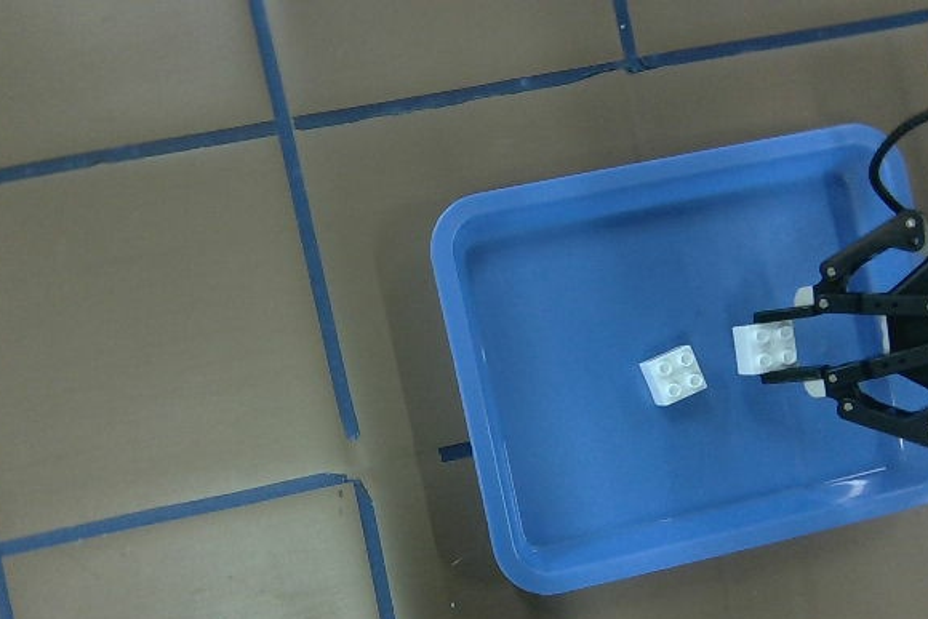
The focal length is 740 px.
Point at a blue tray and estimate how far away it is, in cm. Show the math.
Location: (581, 275)
Edges: (656, 161), (737, 549)
Apparent span = sqrt((737 - 656)^2 + (549 - 161)^2) = 396 px
Real span: about 26.4 cm
Depth = focal length * real span / apparent span = 740 * 26.4 / 396 = 49.3 cm
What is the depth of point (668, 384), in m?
0.50
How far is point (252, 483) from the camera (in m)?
0.49
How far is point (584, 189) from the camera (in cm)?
48.6
